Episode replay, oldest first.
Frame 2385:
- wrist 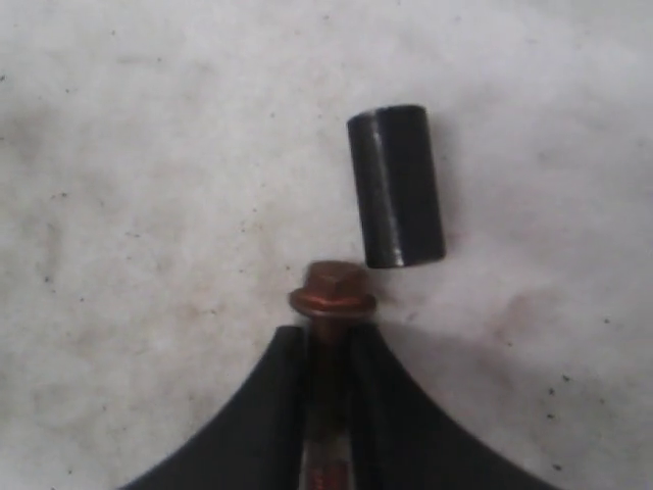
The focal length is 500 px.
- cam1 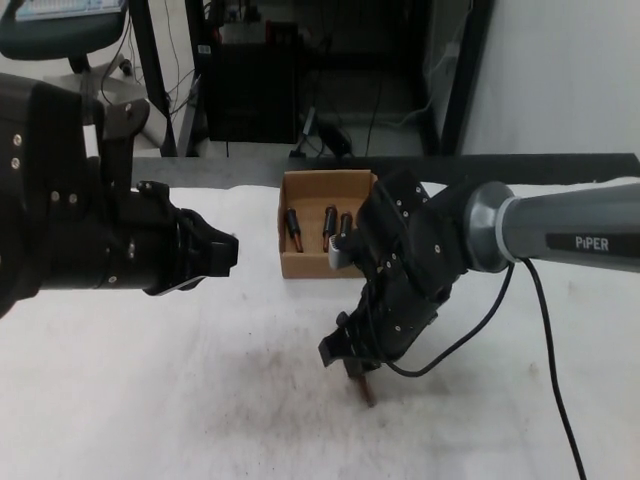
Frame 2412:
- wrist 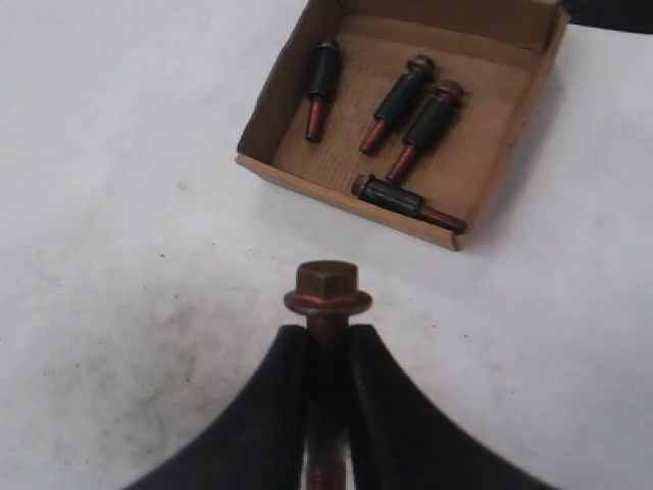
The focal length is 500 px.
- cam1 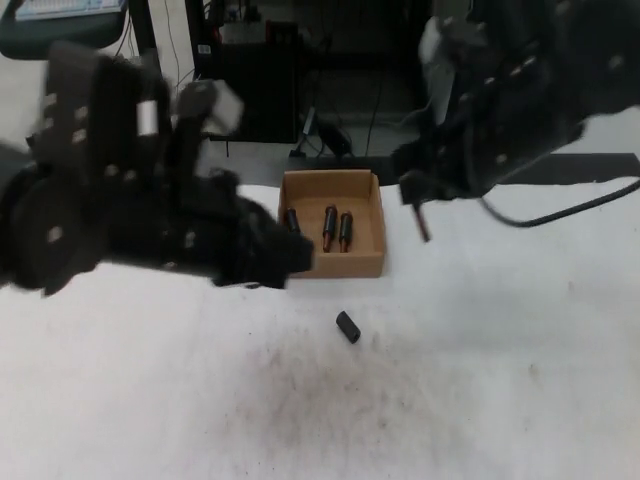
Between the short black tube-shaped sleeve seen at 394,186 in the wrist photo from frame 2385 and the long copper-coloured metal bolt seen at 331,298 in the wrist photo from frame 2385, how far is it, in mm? 27
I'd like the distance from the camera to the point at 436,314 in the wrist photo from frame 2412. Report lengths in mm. 297
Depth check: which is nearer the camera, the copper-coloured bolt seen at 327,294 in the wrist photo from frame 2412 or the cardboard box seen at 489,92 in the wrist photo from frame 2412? copper-coloured bolt
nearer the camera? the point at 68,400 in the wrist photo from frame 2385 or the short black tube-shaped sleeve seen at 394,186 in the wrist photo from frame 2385 short black tube-shaped sleeve seen at 394,186 in the wrist photo from frame 2385
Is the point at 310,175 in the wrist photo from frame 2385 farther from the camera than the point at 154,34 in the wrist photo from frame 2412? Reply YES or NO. NO
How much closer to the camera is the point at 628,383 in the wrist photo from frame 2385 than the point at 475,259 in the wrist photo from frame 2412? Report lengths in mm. 190
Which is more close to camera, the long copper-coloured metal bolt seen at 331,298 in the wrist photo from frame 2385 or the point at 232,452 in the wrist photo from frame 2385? point at 232,452 in the wrist photo from frame 2385
